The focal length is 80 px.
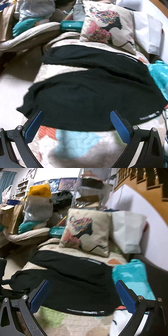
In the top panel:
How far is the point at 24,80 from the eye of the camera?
61.2cm

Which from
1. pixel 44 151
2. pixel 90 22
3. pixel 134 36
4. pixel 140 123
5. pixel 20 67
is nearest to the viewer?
pixel 44 151

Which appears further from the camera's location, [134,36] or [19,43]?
[134,36]

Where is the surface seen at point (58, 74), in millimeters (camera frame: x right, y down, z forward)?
(-77, -28, 232)

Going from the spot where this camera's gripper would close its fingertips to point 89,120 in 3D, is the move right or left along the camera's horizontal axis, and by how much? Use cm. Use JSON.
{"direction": "right", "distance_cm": 2.3}

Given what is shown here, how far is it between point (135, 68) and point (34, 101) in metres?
0.388

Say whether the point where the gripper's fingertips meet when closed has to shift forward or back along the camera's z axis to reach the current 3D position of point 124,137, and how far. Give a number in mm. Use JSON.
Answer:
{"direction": "back", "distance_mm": 64}

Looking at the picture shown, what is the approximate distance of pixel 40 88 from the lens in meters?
0.196

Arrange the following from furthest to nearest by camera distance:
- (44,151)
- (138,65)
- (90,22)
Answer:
(90,22), (138,65), (44,151)

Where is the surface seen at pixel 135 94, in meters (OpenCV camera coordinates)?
(0.169, 0.031, 0.217)

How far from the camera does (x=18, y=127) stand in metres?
0.054

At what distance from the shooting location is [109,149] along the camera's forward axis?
0.127m

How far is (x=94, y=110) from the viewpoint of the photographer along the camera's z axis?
174 mm

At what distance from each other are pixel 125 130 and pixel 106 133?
0.367 feet

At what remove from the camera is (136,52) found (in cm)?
47.8

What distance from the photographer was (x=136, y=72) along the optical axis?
277 mm

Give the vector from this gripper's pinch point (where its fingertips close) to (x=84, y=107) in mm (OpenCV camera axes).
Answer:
(13, 14, 48)

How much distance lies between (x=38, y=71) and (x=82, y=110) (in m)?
0.735

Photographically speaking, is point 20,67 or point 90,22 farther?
point 20,67

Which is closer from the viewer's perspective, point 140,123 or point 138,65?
point 140,123

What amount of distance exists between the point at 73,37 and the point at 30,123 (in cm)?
52.5

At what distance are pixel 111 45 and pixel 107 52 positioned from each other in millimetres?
162

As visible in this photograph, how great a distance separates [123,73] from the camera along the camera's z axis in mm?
248

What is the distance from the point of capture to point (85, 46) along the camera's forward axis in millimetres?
350

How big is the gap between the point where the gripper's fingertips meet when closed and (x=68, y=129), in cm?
6.1

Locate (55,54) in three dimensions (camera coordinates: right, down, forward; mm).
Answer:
(-112, -120, 295)

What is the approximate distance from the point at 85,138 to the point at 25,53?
133.3 centimetres
